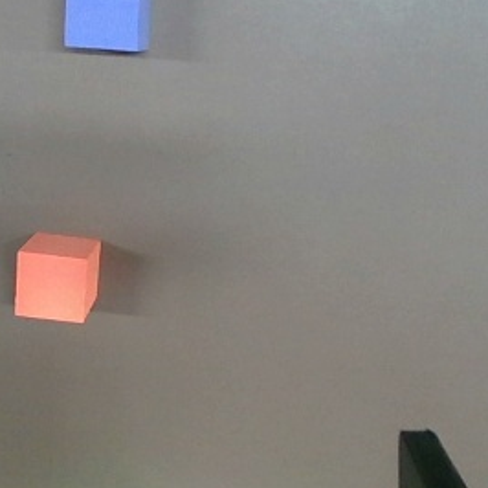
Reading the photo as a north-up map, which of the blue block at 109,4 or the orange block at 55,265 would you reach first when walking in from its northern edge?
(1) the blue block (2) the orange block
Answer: 1
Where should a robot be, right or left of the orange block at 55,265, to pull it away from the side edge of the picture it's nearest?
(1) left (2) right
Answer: 2
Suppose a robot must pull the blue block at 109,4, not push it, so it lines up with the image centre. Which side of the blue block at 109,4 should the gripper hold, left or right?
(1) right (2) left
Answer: 1
